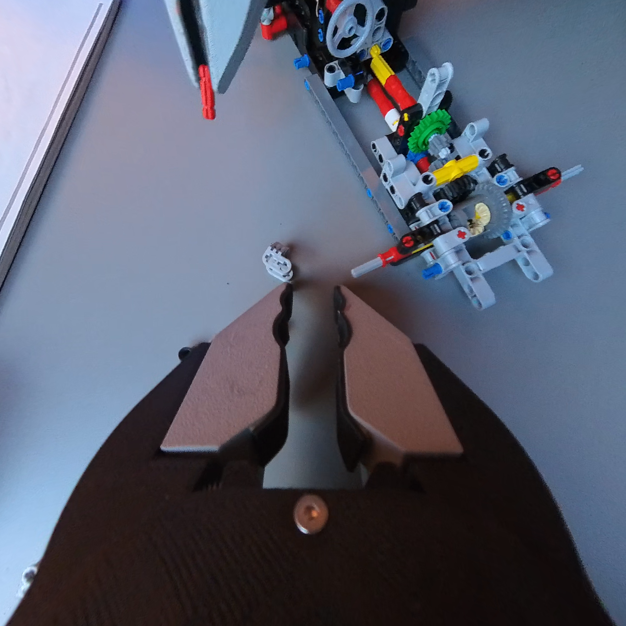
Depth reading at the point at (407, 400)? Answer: about 75 mm
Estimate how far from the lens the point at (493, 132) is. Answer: about 175 mm
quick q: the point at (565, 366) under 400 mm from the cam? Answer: yes
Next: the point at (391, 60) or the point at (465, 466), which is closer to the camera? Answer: the point at (465, 466)
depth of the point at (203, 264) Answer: about 158 mm
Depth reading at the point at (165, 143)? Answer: about 172 mm
